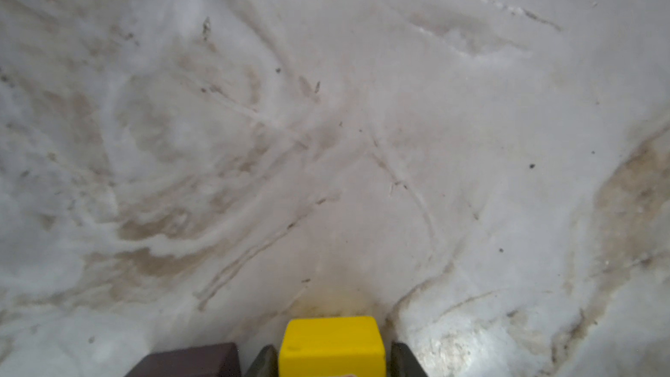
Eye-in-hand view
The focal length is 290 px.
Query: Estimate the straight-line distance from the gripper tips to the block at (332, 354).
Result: 2.1 centimetres
